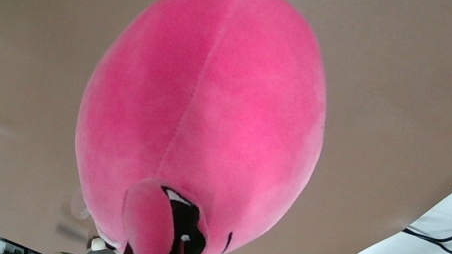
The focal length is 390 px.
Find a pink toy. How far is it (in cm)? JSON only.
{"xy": [203, 104], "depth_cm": 18.2}
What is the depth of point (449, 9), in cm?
49.7
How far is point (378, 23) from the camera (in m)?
0.530
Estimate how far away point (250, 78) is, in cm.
19.3
